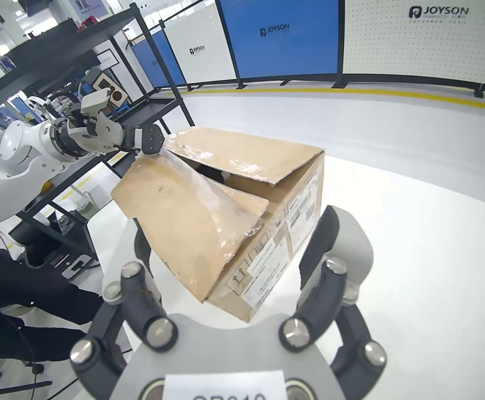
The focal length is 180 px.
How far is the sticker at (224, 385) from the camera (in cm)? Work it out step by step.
Physical size ≈ 3.1 cm
Edges: (164, 385), (285, 385)
Size in the image = 285 − 164 = 121 px
Depth = focal length × physical size / size in the image = 180 × 3.1 / 121 = 4.6 cm
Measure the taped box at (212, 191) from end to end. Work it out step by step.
Physical size ≈ 29.7 cm
Edges: (159, 155), (297, 250)
Size in the image = √((297 − 159)² + (250 − 155)²) = 168 px
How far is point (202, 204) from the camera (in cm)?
23.1
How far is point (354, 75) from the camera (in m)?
1.882
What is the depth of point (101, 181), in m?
2.030
